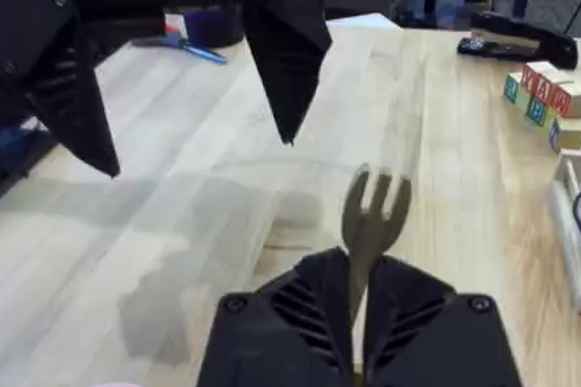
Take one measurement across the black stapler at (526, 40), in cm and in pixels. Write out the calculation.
Physical size: about 15.9 cm
Edges: (471, 32), (575, 47)
Size in the image = sqrt((575 - 471)^2 + (47 - 32)^2) = 105 px
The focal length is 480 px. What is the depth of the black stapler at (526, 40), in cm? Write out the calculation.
Depth = focal length * physical size / size in the image = 480 * 15.9 / 105 = 72.7 cm
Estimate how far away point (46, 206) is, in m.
0.486
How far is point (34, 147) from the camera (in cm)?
54.8
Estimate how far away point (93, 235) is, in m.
0.455
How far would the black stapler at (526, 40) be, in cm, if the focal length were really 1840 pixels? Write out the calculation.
Depth = focal length * physical size / size in the image = 1840 * 15.9 / 105 = 278.6 cm
